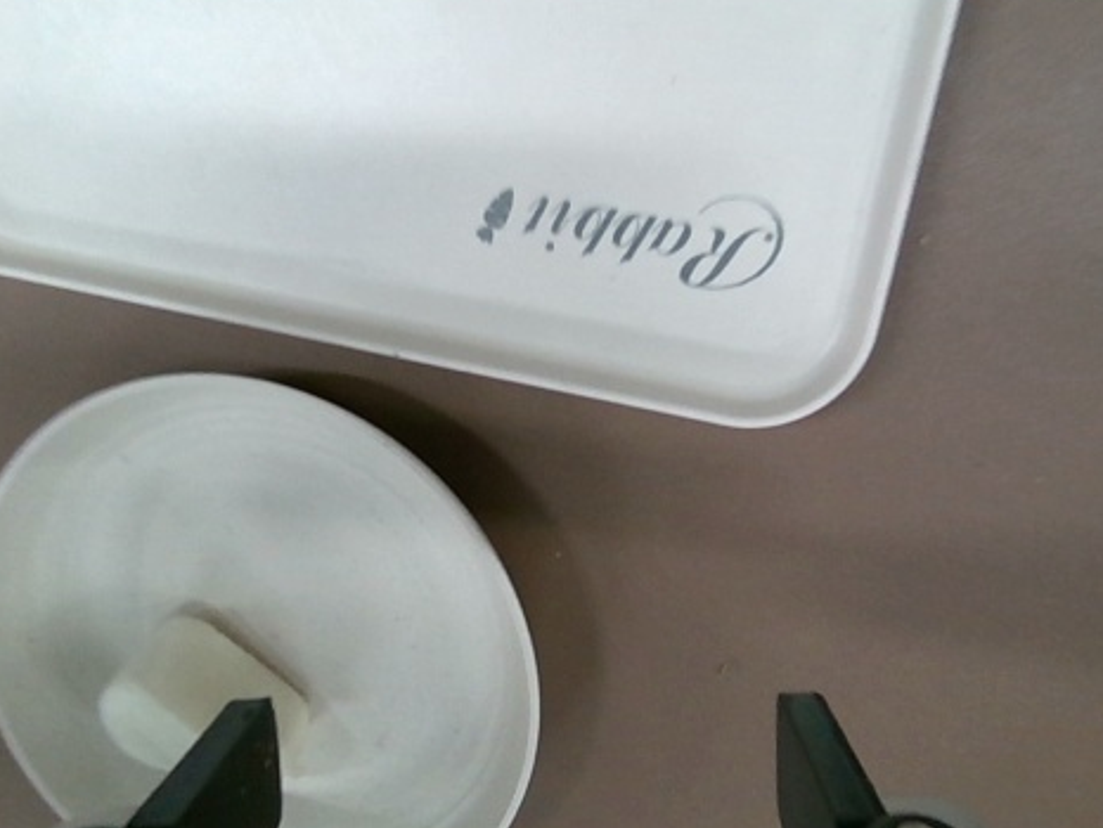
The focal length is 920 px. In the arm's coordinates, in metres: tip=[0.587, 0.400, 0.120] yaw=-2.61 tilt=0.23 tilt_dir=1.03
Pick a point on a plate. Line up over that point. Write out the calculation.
Plate: pixel (237, 500)
Where the gripper would land: (632, 487)
Gap right in the picture ~ -0.132 m
Gap up in the picture ~ -0.010 m
Picture right, in the arm's axes = (cos(yaw), sin(yaw)) = (cos(-2.61), sin(-2.61)) = (-0.862, -0.507)
Picture up, in the arm's axes = (-sin(yaw), cos(yaw)) = (0.507, -0.862)
Move = gap right * picture right + gap up * picture up = -0.132 * (-0.862, -0.507) + (-0.010) * (0.507, -0.862) = (0.109, 0.076) m
New position = tip + move = (0.587, 0.400) + (0.109, 0.076) = (0.696, 0.476) m
Length of the move = sqrt(0.109**2 + 0.076**2) = 0.133 m
Lined up before moving (within 0.02 m)? 0.133 >= 0.02, so no
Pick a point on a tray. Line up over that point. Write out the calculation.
Tray: pixel (552, 102)
Where the gripper would land: (632, 487)
Gap right in the picture ~ -0.022 m
Gap up in the picture ~ 0.115 m
Picture right, in the arm's axes = (cos(yaw), sin(yaw)) = (cos(-2.61), sin(-2.61)) = (-0.862, -0.507)
Picture up, in the arm's axes = (-sin(yaw), cos(yaw)) = (0.507, -0.862)
Move = gap right * picture right + gap up * picture up = -0.022 * (-0.862, -0.507) + 0.115 * (0.507, -0.862) = (0.077, -0.088) m
New position = tip + move = (0.587, 0.400) + (0.077, -0.088) = (0.664, 0.312) m
Length of the move = sqrt(0.077**2 + (-0.088)**2) = 0.117 m
Lined up before moving (within 0.02 m)? 0.117 >= 0.02, so no
